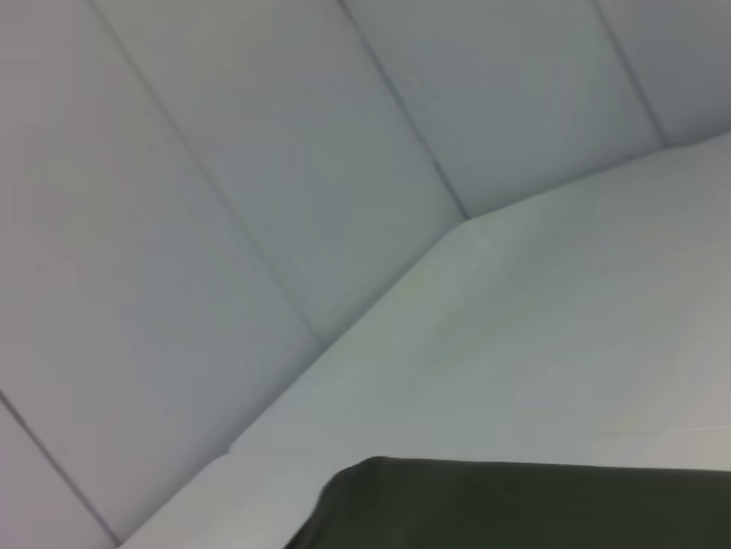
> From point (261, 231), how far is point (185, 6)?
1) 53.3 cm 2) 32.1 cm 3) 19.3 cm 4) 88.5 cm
2) 32.1 cm
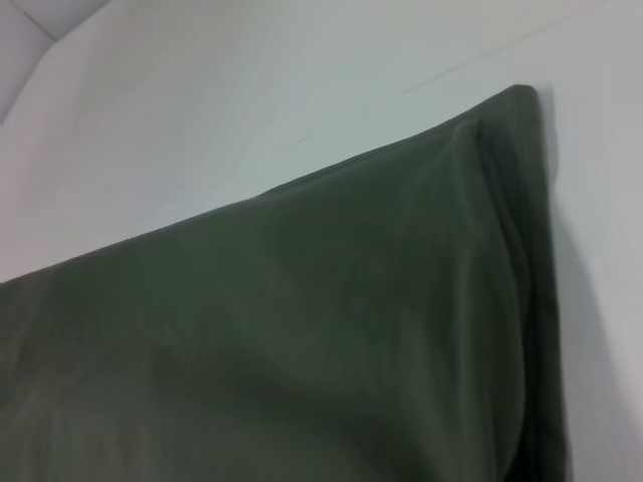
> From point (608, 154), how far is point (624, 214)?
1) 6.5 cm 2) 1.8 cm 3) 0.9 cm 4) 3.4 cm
4) 3.4 cm
